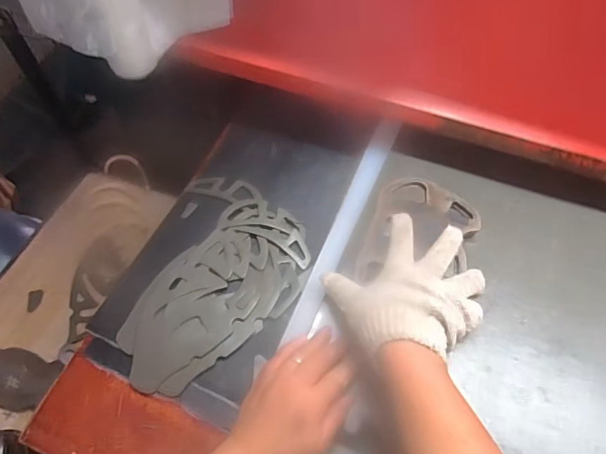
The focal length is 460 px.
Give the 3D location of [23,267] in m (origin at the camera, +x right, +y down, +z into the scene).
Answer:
(-0.520, 0.075, 0.856)

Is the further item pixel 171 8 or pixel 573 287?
pixel 573 287

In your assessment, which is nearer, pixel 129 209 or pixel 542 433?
pixel 542 433

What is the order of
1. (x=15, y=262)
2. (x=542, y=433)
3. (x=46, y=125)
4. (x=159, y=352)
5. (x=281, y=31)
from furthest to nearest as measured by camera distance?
1. (x=46, y=125)
2. (x=15, y=262)
3. (x=281, y=31)
4. (x=159, y=352)
5. (x=542, y=433)

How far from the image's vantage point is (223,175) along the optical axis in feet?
2.06

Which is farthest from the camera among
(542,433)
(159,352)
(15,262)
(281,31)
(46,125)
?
(46,125)

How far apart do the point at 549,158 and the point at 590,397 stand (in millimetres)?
256

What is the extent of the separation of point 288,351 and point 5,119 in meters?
1.58

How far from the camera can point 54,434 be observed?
0.47 meters

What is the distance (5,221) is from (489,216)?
1193 millimetres

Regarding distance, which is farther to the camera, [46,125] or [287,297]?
[46,125]

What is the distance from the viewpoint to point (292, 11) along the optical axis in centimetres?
54.5

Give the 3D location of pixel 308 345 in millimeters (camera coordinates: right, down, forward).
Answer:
(5, 118, 460)

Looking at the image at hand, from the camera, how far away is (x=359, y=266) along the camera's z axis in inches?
19.75

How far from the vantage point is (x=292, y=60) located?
0.57m

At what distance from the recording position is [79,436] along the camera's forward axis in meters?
0.47

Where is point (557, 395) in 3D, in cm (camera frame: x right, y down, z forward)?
(24.5, 16.2, 44.3)

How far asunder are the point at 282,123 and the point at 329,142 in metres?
0.08

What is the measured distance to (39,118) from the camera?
65.33 inches

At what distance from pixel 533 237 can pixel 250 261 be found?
33.2 centimetres

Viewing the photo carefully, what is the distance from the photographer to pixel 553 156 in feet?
1.72

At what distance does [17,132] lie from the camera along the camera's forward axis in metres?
1.62

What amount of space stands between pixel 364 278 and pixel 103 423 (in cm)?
31.0
